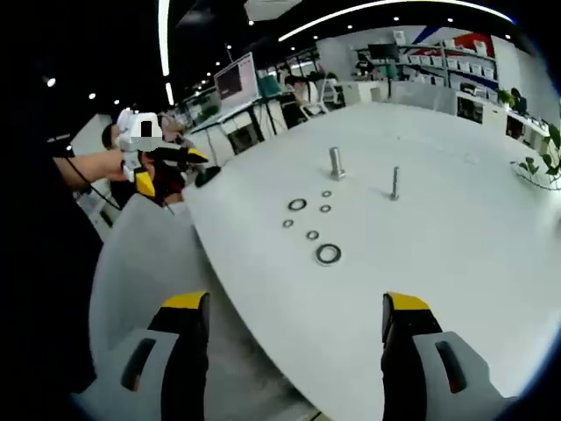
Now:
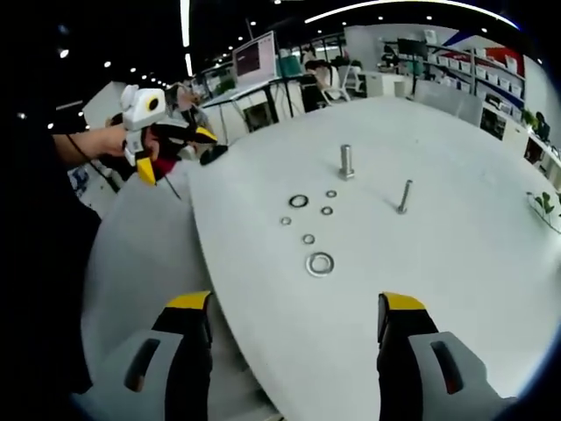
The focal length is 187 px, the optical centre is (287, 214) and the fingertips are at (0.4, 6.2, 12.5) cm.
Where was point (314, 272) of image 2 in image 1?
[322, 262]
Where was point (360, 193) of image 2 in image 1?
[354, 189]
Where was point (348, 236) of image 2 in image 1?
[349, 226]
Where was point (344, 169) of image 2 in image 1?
[335, 171]
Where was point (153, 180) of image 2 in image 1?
[154, 192]
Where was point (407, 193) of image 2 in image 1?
[396, 180]
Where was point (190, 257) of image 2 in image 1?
[198, 268]
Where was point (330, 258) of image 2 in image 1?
[336, 248]
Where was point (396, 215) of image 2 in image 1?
[389, 202]
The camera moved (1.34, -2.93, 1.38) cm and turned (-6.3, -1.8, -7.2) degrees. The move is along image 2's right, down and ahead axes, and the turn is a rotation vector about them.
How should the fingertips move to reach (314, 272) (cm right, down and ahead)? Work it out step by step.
Same point in image 1: (322, 262)
Lens distortion: small
Without the rotation = (322, 262) rotated by (6.3, 1.8, 7.2) degrees = (322, 245)
Parallax in y = 245 - 272 = -27 px
Pixels from centre = 245 - 214 = 31 px
Depth = (focal length × move down - pixels from centre × move ahead) / parallax = (187 × (-2.93) - 31 × 1.38) / (-27) = (-547.91 - 42.78) / (-27) = -590.69 / (-27) = 21.9 cm
Right of the camera ≈ 3.3 cm
Down from the camera ≈ 7.1 cm
Offset = (right, down, depth) - fingertips = (3.3, 7.1, 21.9) - (0.4, 6.2, 12.5) = (2.9, 0.9, 9.4) cm
Would the fingertips close on that exact spot? no
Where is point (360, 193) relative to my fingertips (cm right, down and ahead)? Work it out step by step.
Same point in image 1: (354, 189)
Lens distortion: small
Without the rotation = (354, 189) rotated by (6.3, 1.8, 7.2) degrees = (366, 177)
Parallax in y = 177 - 193 = -16 px
Pixels from centre = 177 - 214 = -37 px
Depth = (focal length × move down - pixels from centre × move ahead) / parallax = (187 × (-2.93) - (-37) × 1.38) / (-16) = (-547.91 - (-51.06)) / (-16) = -496.85 / (-16) = 31.1 cm
Right of the camera ≈ 13.0 cm
Down from the camera ≈ -3.7 cm
Offset = (right, down, depth) - fingertips = (13.0, -3.7, 31.1) - (0.4, 6.2, 12.5) = (12.6, -9.9, 18.6) cm
Would the fingertips close on that exact spot? no
